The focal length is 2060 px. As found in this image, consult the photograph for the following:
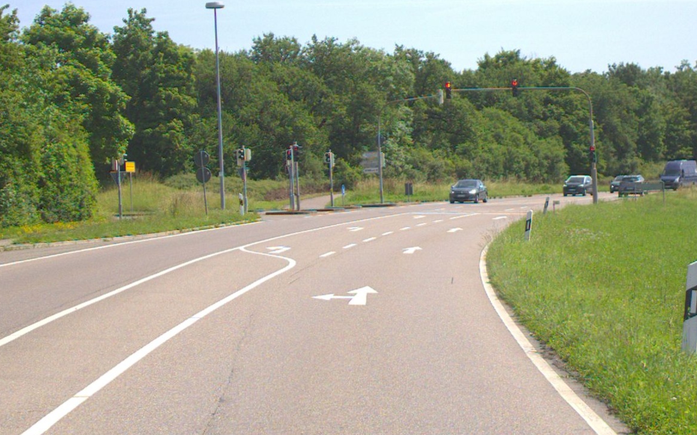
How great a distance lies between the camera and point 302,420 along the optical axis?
13.5 metres

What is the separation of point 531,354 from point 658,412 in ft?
19.2

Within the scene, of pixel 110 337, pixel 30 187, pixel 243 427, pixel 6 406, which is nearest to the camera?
pixel 243 427

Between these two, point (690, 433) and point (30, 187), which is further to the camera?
point (30, 187)

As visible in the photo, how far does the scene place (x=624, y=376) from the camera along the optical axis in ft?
49.7

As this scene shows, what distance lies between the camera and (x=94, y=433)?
12.7 metres

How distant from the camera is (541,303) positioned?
23.7m

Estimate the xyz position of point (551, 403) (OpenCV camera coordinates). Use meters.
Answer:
(1.43, 1.30, 14.56)

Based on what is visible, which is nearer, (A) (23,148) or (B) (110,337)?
(B) (110,337)

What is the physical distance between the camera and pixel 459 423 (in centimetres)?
1339

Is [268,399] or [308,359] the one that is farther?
[308,359]

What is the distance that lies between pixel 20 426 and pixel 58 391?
2.37m

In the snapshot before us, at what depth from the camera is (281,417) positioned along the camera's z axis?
13594 mm

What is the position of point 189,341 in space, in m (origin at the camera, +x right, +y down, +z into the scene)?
(-1.56, 1.21, 20.16)

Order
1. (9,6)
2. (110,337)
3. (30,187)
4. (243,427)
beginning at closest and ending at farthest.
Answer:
(243,427) → (110,337) → (9,6) → (30,187)

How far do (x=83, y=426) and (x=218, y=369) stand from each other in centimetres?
441

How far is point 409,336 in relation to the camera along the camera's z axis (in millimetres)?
20954

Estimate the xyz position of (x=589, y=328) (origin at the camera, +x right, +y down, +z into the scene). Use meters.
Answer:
(2.24, 1.03, 19.22)

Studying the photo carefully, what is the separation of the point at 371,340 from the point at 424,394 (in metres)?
5.33

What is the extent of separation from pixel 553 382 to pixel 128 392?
11.0 ft

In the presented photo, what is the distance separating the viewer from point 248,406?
1436 cm

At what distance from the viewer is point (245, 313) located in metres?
25.1

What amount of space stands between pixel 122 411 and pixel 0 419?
2.79 ft
